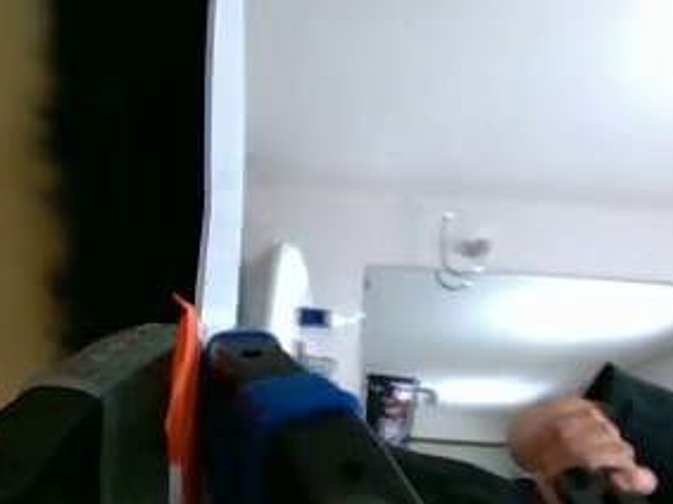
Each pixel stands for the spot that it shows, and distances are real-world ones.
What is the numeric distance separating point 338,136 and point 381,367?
793 millimetres

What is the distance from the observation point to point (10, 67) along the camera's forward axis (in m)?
0.107

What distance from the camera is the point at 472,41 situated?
1850mm

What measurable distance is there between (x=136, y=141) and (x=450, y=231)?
250.4 cm

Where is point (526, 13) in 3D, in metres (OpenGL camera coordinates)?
(0.342, 0.429, -1.748)

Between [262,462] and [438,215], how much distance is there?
252.7 centimetres

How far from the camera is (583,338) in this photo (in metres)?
2.708

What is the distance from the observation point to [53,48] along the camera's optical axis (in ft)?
0.350

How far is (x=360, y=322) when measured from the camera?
104.92 inches

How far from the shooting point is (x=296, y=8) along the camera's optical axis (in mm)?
1780

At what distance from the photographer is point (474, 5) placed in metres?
1.733

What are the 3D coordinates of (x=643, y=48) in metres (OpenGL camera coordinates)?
(0.577, 0.380, -1.825)

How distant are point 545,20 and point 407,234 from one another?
0.939m

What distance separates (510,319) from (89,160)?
2.637 meters

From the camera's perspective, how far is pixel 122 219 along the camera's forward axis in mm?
121

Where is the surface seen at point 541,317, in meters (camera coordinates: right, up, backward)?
(0.577, -0.189, -2.673)

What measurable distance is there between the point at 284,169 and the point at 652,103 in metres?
0.942

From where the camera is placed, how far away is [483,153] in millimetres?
2331
